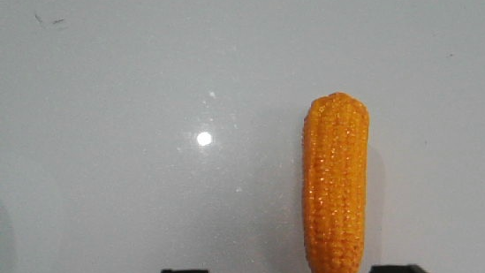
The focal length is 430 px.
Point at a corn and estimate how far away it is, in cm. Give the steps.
Location: (336, 204)
Opposite edges: (302, 192), (366, 194)
Size in pixels = √((366 − 302)² + (194 − 192)²) = 64 px
Physical size ≈ 4.0 cm
Depth = focal length × physical size ÷ size in pixels = 430 × 4.0 ÷ 64 = 26.9 cm
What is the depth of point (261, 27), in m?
0.381
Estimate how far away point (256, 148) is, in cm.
33.3
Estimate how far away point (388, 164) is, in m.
0.320
